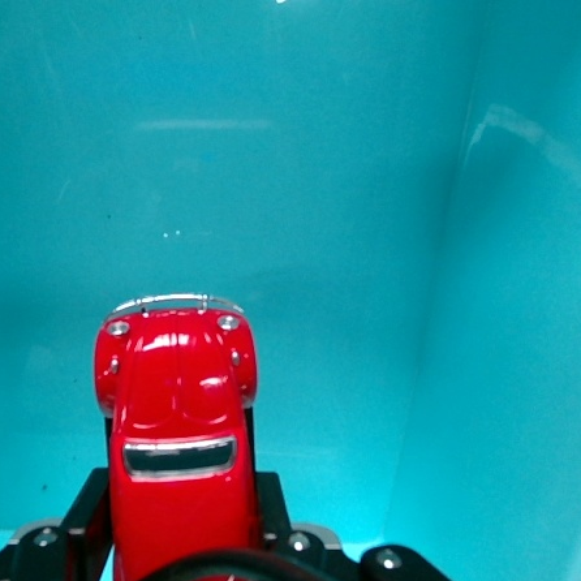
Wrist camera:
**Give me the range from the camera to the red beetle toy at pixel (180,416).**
approximately 12.6 cm

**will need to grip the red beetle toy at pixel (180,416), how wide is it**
approximately 3.7 cm

